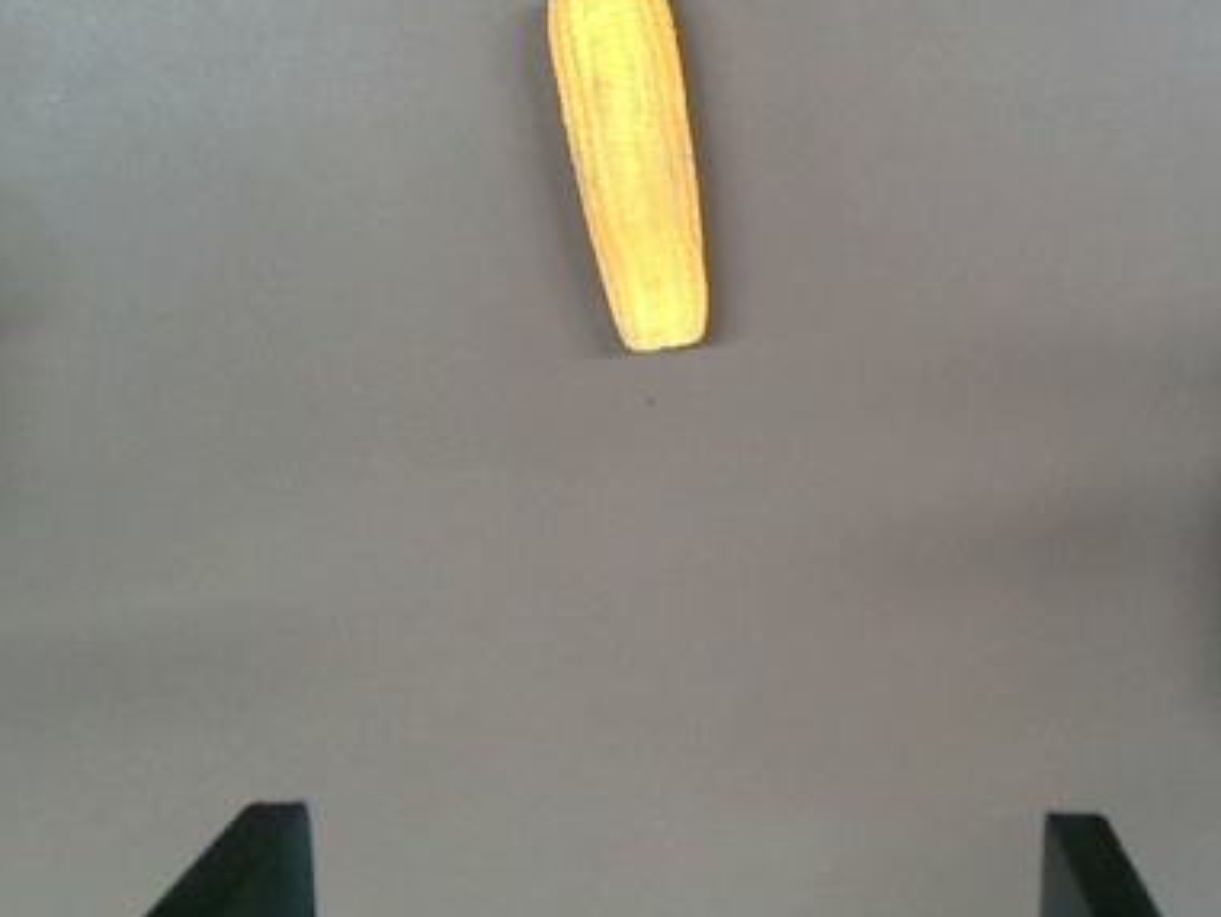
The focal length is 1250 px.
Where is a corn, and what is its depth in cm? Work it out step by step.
Position in the image: (610, 17)
Edge pixels: (579, 170), (690, 151)
Apparent size = sqrt((690 - 579)^2 + (170 - 151)^2) = 113 px
Physical size: about 4.6 cm
Depth = focal length * physical size / apparent size = 1250 * 4.6 / 113 = 50.9 cm
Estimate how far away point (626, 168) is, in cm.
50.4
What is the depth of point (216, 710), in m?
0.587
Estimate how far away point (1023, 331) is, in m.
0.574
